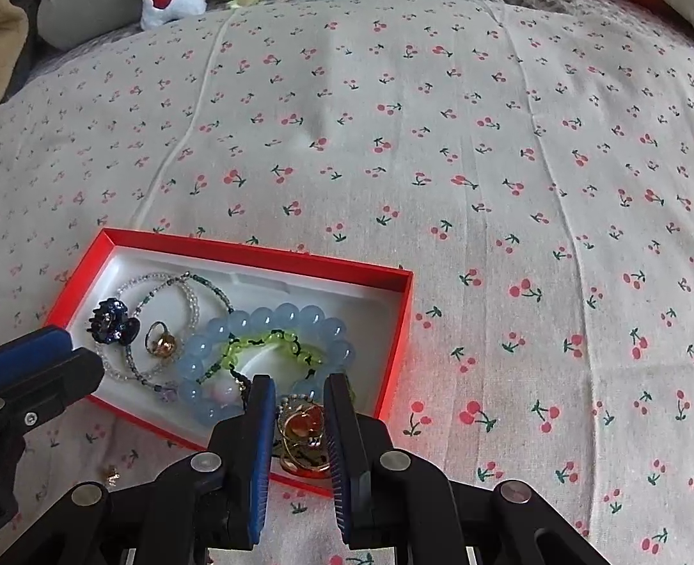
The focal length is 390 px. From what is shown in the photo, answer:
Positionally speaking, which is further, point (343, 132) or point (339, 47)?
point (339, 47)

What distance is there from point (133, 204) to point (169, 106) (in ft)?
0.412

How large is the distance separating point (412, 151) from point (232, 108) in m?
0.164

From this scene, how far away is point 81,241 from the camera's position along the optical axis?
0.842ft

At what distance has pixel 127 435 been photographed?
0.595 ft

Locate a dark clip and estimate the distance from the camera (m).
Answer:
(110, 319), 0.166 m

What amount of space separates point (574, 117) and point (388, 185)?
18.6 centimetres

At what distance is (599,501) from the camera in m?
0.137

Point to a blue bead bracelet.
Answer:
[292, 316]

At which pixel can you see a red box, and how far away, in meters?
[247, 252], 0.177 meters

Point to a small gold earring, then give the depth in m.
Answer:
[110, 473], 0.170 m

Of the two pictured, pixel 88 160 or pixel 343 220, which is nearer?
pixel 343 220

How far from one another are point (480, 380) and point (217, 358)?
4.88 inches

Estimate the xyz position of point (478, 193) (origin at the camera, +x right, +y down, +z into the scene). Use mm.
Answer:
(85, -57, 239)

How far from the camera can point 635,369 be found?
16.9 cm

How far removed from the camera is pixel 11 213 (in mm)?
300

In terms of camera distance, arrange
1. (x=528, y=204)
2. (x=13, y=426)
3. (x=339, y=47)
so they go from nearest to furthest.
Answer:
(x=13, y=426)
(x=528, y=204)
(x=339, y=47)

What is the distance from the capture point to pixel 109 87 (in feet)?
1.141

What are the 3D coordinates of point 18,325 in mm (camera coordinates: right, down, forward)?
(-246, 33, 220)

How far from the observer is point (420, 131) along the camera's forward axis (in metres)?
0.277

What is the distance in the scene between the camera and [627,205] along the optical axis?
0.226 metres
